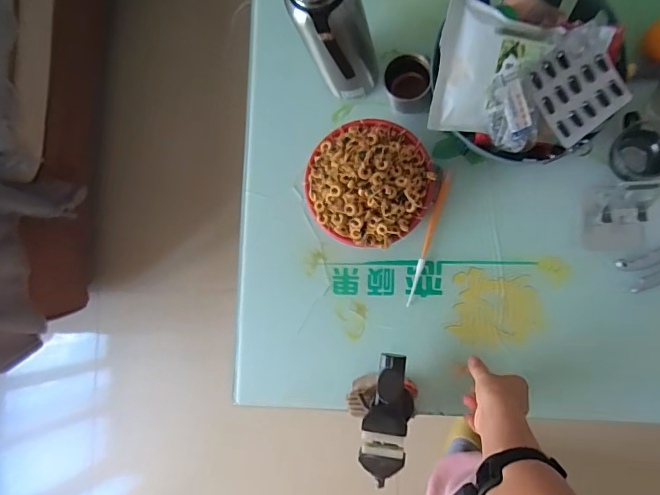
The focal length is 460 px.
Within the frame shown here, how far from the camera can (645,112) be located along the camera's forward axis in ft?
1.98

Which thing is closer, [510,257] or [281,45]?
[510,257]

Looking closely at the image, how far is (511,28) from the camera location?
1.770 ft

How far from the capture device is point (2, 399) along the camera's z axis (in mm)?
2230

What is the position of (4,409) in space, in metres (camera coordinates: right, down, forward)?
(-1.414, 0.719, 2.231)

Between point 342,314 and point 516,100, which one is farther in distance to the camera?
point 342,314

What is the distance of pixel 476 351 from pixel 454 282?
0.342ft

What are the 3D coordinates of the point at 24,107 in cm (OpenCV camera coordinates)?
(-58.5, -27.3, 99.8)

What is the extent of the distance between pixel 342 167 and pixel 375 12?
30.9 centimetres

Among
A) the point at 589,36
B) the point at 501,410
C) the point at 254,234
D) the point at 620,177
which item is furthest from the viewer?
the point at 254,234

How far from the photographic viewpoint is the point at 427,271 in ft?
2.16

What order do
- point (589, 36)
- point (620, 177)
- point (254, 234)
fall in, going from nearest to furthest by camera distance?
1. point (589, 36)
2. point (620, 177)
3. point (254, 234)

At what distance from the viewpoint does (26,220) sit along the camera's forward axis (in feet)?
3.27

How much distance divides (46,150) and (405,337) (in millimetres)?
883

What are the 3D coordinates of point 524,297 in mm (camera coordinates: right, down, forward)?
(281, 72, 626)

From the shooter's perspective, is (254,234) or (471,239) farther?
(254,234)

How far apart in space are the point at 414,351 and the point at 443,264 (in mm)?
135

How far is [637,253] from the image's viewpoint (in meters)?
0.58

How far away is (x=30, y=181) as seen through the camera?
1032mm

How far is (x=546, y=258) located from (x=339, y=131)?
348 millimetres

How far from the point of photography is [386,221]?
0.60 meters

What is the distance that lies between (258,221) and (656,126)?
601 millimetres

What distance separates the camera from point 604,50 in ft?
1.74
